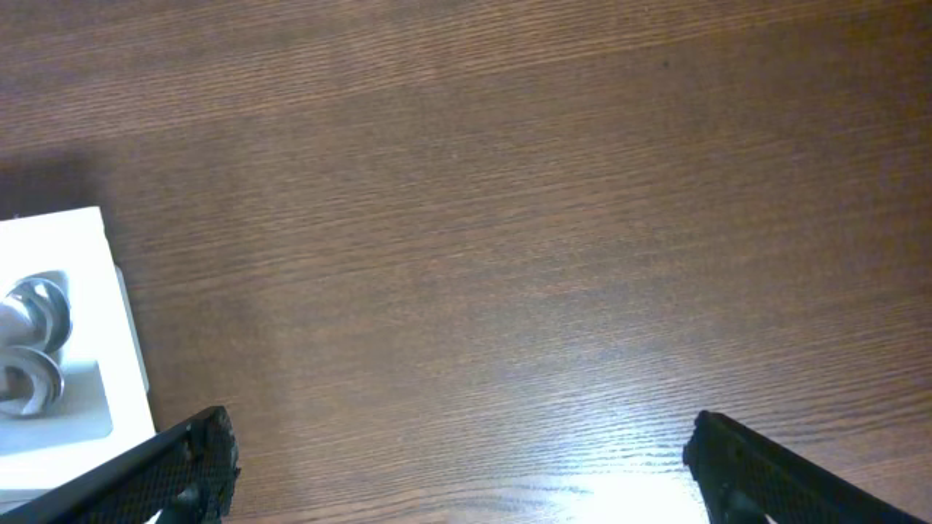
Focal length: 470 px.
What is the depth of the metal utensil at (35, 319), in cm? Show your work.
Physical size ≈ 3.9 cm
Edges: (35, 277), (35, 348)
Apparent size = 348 - 277 = 71 px
Distance from the camera = focal length · physical size / apparent size = 470 · 3.9 / 71 = 25.8 cm
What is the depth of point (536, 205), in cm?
29.4
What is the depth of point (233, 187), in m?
0.28
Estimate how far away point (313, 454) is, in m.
0.29
